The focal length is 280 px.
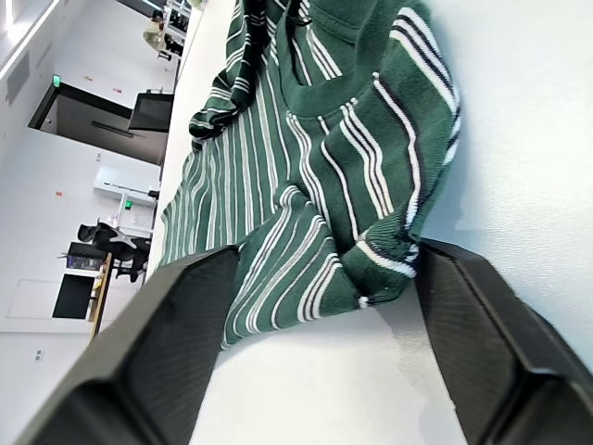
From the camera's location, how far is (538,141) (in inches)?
3.20

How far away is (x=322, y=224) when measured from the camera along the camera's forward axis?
0.401 ft

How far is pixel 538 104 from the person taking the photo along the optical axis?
8.3 cm

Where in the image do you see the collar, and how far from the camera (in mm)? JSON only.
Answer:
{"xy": [324, 87], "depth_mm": 163}

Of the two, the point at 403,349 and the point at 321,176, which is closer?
the point at 403,349

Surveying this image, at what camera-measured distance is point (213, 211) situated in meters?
0.305

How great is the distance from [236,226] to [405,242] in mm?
186

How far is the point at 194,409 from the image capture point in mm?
71

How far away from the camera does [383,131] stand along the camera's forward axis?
0.355 ft

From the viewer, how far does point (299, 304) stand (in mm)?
116

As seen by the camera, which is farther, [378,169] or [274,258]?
[274,258]

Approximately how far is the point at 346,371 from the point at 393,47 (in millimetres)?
129

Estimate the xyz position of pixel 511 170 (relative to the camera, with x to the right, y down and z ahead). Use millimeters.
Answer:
(62, -20, 84)

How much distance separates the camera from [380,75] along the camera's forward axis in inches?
4.17

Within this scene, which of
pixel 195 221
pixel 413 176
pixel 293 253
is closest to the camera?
pixel 413 176

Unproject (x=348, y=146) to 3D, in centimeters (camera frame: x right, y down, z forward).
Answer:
(1.9, -4.2, 12.8)

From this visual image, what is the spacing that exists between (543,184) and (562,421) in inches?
2.44

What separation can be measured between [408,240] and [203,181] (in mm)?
326
